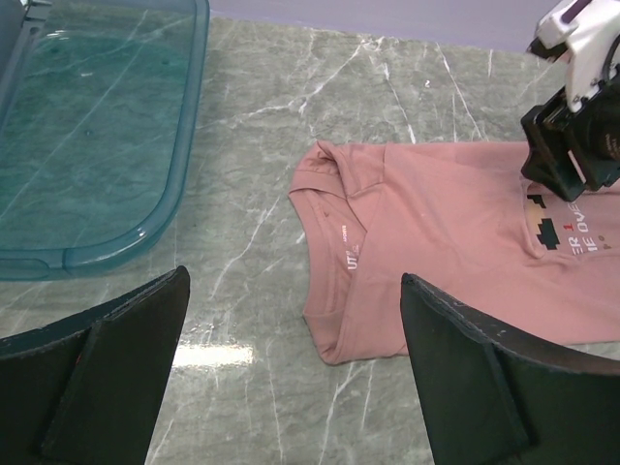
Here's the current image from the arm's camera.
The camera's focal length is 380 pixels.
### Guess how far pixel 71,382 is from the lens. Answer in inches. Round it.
Approximately 3 inches.

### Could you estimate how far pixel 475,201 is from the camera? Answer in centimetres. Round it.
Pixel 475,201 sits about 45 centimetres away.

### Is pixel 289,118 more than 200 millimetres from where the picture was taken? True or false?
true

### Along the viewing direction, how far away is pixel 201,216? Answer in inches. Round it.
Close to 15 inches.

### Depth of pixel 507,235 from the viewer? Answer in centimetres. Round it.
43 centimetres.

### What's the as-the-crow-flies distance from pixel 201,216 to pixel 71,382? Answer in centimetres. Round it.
I get 32 centimetres.

